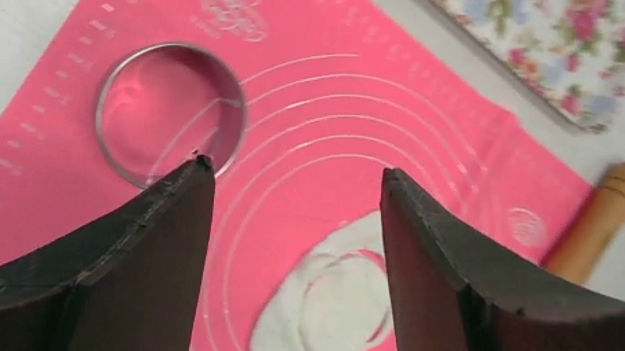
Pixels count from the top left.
[request] Moving a pointer rightward across the image, is the dough reached after the wooden rolling pin?
[reply] no
[request] Where should a text box go to avoid covering the wooden rolling pin, left or right?
[reply] left
[request] If you pan a magnifier downward starting at the photo's top edge, which of the wooden rolling pin or the dough does it pass over first?
[reply] the wooden rolling pin
[request] If this image loads line by line from the top down, which of the dough or the wooden rolling pin appears on screen first?
[reply] the wooden rolling pin
